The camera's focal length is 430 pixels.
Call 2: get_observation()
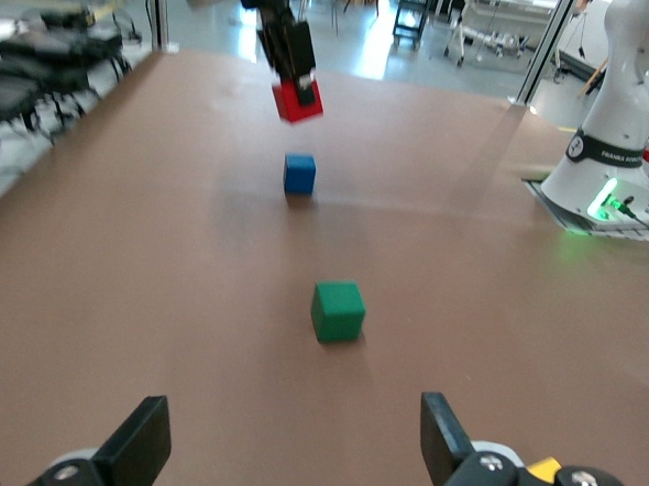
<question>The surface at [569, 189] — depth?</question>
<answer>82.4 centimetres.</answer>
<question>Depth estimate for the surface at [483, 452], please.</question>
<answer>11.0 centimetres.</answer>
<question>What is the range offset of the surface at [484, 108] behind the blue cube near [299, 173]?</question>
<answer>62.4 centimetres.</answer>
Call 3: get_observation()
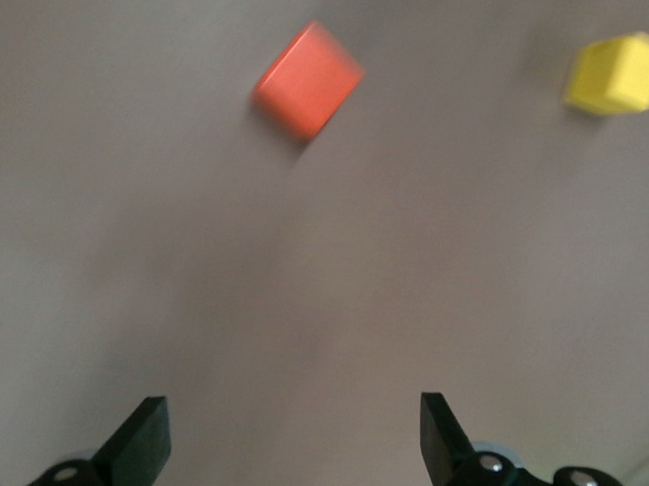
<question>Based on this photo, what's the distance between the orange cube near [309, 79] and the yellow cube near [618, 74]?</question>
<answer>26.2 centimetres.</answer>
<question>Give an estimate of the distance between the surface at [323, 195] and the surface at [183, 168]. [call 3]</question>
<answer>10.8 centimetres.</answer>
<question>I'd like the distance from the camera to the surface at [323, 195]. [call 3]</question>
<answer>34.0 centimetres.</answer>
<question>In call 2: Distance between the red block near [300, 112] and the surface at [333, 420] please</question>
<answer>39.2 centimetres.</answer>
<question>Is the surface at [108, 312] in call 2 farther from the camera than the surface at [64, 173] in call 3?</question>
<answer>Yes.</answer>
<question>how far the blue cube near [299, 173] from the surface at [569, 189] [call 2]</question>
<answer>52.9 centimetres.</answer>
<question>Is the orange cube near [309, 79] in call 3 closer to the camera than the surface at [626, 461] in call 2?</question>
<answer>Yes.</answer>
